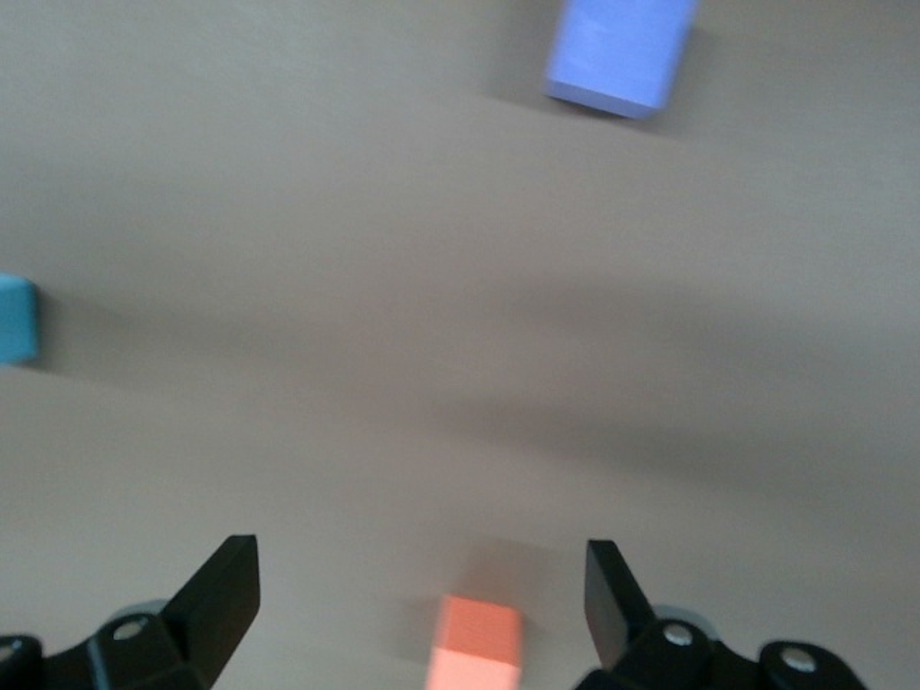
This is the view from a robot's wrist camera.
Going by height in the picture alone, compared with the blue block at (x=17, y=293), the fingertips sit lower.
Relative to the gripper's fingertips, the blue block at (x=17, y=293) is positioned 317 mm left, 70 mm up and 257 mm forward.
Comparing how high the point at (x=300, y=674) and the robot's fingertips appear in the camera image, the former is lower.
